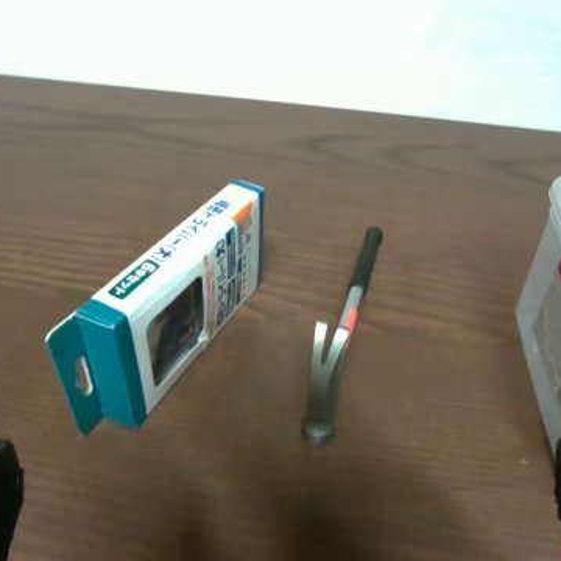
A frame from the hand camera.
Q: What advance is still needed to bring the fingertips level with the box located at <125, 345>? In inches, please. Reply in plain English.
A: Only counting the approach direction, the box located at <125, 345> is forward of the fingertip plane by 4.6 in.
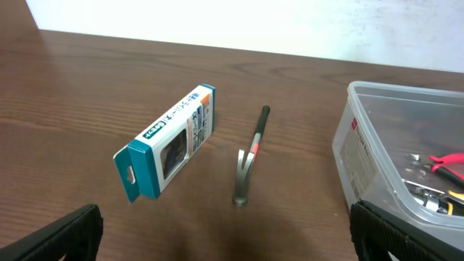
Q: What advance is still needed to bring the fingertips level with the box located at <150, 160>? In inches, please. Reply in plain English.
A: Only counting the approach direction, the box located at <150, 160> is forward of the fingertip plane by 4.6 in.
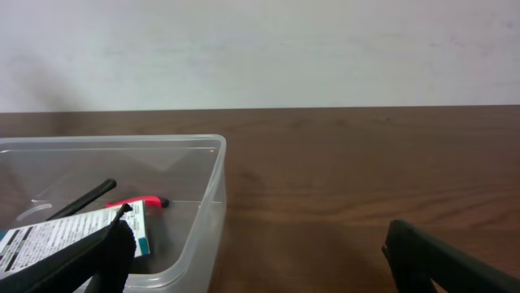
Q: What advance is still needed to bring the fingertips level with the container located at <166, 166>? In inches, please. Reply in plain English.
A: Only counting the approach direction, the container located at <166, 166> is forward of the fingertip plane by 8.7 in.
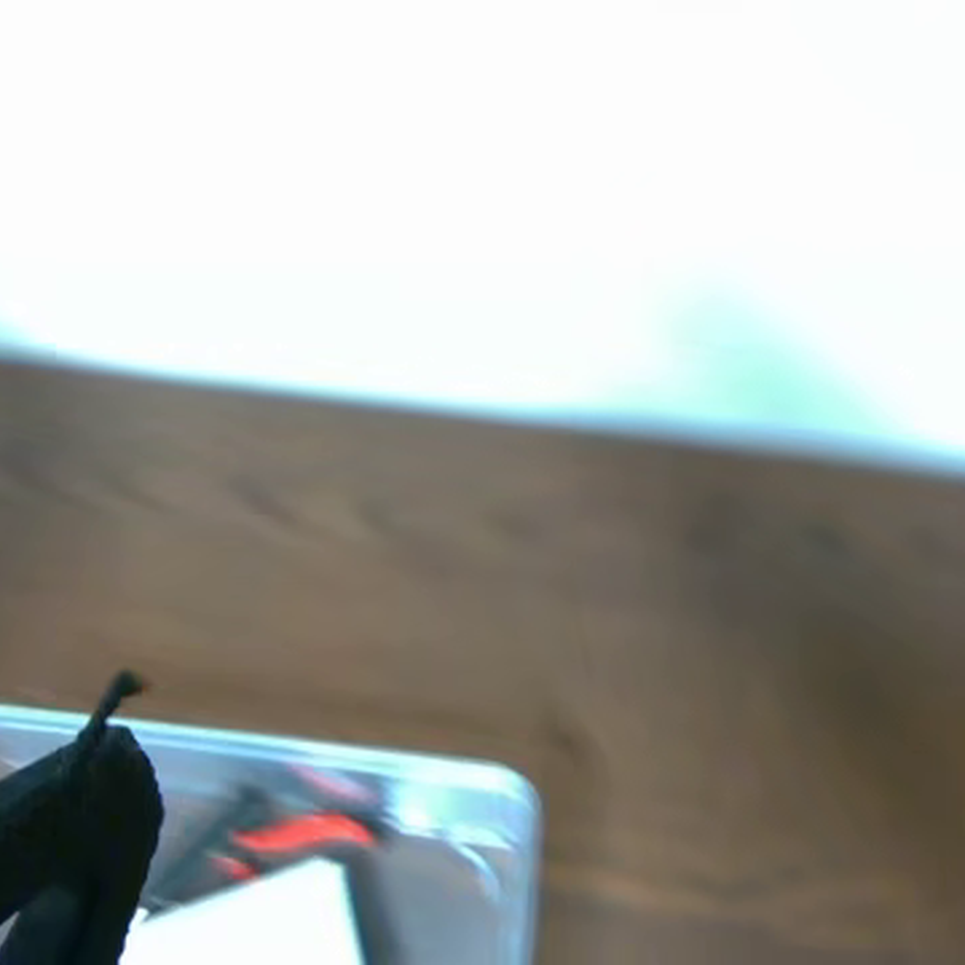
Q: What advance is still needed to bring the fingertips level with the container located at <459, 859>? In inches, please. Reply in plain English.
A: Only counting the approach direction, the container located at <459, 859> is forward of the fingertip plane by 11.3 in.
